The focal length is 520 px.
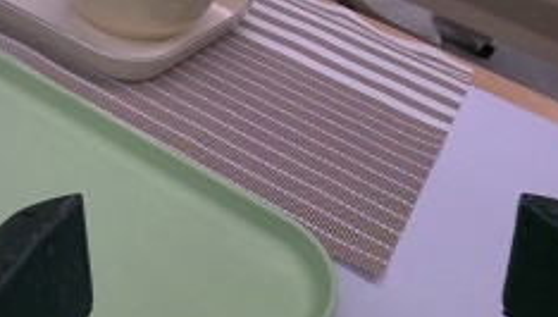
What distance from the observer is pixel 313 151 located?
29.0 centimetres

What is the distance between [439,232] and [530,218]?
0.596 ft

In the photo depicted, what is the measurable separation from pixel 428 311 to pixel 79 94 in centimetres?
20.4

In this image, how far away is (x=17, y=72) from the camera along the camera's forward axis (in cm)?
25.7

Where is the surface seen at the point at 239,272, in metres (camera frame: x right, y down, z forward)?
(-0.016, 0.047, 0.209)

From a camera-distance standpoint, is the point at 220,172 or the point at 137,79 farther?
the point at 137,79

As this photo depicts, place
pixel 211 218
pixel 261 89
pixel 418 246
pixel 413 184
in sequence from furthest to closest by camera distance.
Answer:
pixel 261 89, pixel 413 184, pixel 418 246, pixel 211 218

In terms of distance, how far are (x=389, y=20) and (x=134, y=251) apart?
176.0 cm

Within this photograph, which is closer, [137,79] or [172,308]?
[172,308]

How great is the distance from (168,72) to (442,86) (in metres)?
0.20

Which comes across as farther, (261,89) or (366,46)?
(366,46)

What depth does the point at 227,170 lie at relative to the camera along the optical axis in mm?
259

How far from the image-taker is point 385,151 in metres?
0.31

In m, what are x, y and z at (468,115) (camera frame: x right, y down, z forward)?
(0.131, -0.029, 0.368)

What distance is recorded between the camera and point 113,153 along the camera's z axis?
0.24m

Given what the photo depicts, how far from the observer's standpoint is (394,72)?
1.283ft

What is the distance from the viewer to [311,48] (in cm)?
38.6

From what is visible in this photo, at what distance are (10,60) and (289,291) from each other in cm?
18.3

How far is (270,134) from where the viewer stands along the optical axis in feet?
0.96

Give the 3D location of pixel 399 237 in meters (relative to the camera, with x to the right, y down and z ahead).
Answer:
(0.058, 0.039, 0.254)

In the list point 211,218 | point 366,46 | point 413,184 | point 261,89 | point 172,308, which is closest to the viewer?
point 172,308

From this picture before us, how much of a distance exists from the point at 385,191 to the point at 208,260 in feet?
0.37

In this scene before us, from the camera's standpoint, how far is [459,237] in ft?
0.87
